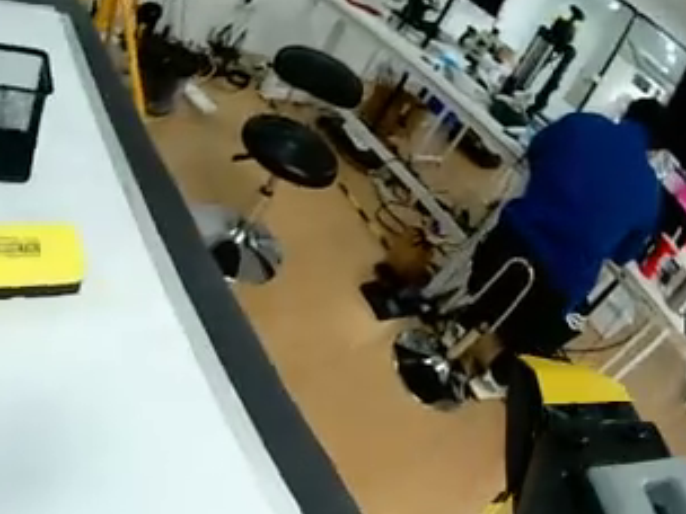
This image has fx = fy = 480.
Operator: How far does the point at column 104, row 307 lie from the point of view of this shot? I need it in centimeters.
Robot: 31
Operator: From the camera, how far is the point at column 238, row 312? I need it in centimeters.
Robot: 39
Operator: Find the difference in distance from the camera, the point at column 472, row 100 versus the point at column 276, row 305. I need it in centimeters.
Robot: 32
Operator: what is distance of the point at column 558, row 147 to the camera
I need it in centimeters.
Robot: 135
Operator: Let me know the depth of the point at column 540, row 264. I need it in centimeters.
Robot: 128
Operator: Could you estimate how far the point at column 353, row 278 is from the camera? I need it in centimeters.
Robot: 194
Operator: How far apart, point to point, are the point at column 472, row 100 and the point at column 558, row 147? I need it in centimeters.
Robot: 67
